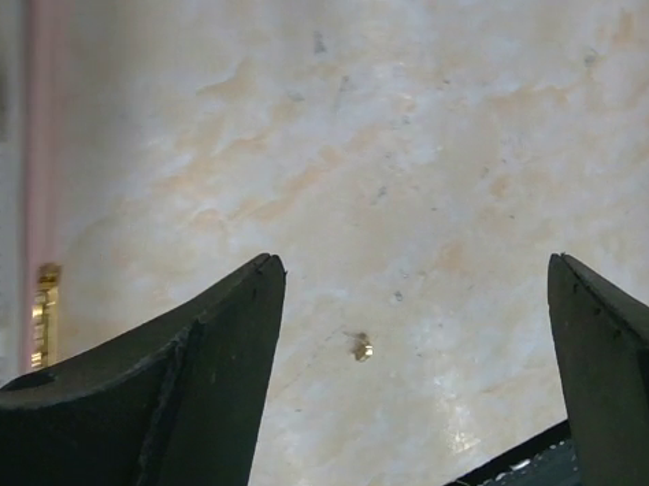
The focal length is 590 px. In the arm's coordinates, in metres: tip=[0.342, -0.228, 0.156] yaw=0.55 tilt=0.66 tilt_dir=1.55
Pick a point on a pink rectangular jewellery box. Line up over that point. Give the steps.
Pink rectangular jewellery box: pixel (41, 67)
Going straight down, the gripper lands at: (291, 140)
Error right in the image ~ -0.084 m
Error up in the image ~ 0.045 m
Image right, in the arm's axes = (cos(yaw), sin(yaw)) = (cos(0.55), sin(0.55)) = (0.853, 0.523)
Image up, in the arm's axes = (-sin(yaw), cos(yaw)) = (-0.523, 0.853)
Move = error right * image right + error up * image up = -0.084 * (0.853, 0.523) + 0.045 * (-0.523, 0.853) = (-0.095, -0.006) m
New position = tip + move = (0.342, -0.228) + (-0.095, -0.006) = (0.247, -0.234) m
Distance to move = sqrt((-0.095)**2 + (-0.006)**2) = 0.095 m
Lined up to begin with (within 0.02 m)? 0.095 >= 0.02, so no
